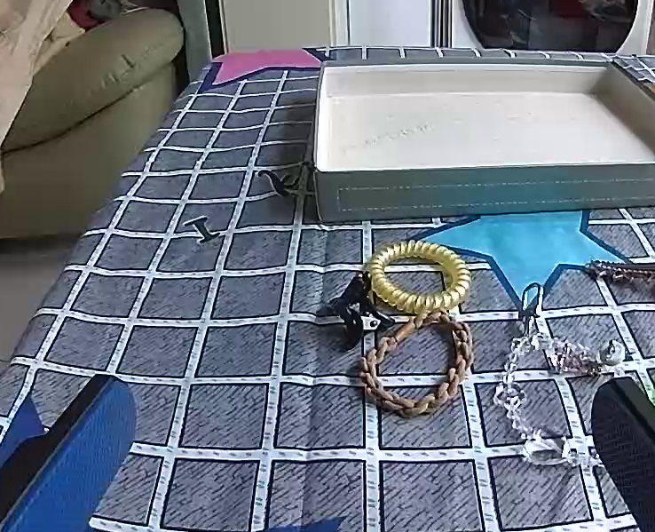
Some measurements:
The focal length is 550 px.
Query: How much deeper does point (9, 208) sit in the image than point (417, 117), in inches?
Result: Approximately 24.5 inches.
Query: How much deeper does the green armchair at (44, 111) sit in the image than the small black clip at (350, 313), in inches?
Result: Approximately 26.4 inches.
Query: How much deeper does the empty grey-green tray at (520, 197) sit in the image than point (254, 391), in inches?
Result: Approximately 3.2 inches.
Query: How much deeper does point (538, 245) sit in the image than point (129, 505), in inches?
Result: Approximately 4.3 inches.
